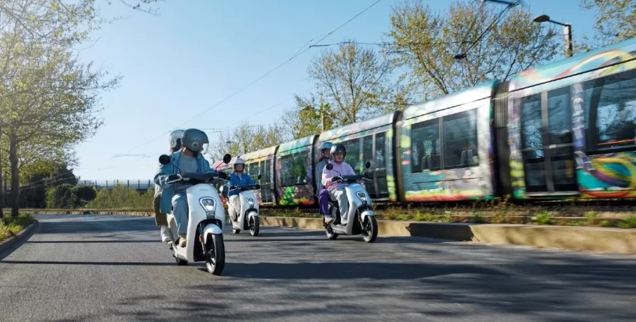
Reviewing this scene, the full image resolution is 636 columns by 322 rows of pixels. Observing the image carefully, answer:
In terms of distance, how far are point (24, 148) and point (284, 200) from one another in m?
22.2

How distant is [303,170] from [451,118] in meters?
8.59

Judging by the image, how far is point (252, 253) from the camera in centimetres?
820

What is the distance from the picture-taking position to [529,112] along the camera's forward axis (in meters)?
10.6

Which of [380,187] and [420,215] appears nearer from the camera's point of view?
[420,215]

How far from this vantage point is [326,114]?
38.5 meters

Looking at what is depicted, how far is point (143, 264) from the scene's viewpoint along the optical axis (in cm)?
724

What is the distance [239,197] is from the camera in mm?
12139

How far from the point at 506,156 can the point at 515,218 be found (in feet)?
7.61

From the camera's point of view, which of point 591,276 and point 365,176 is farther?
point 365,176

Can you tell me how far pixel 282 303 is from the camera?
14.4ft

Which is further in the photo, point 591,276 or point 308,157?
point 308,157

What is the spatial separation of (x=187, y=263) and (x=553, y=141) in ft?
21.7

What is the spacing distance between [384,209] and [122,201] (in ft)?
167

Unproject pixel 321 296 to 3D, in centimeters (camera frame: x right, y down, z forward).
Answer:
(3, 107, 457)

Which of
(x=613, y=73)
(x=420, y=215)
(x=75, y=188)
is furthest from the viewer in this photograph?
(x=75, y=188)

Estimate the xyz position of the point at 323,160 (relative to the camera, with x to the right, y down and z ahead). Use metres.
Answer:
(0.11, -0.01, 10.35)

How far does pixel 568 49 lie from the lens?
20219 mm

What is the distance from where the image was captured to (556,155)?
9.94 metres

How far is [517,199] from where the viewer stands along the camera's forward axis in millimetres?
10996

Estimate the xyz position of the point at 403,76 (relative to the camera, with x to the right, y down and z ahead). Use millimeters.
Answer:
(4746, -4662, 32107)

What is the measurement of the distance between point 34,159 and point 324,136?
26.9 meters

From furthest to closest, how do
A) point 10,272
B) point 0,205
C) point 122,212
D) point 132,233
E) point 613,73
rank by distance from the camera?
point 122,212
point 0,205
point 132,233
point 613,73
point 10,272
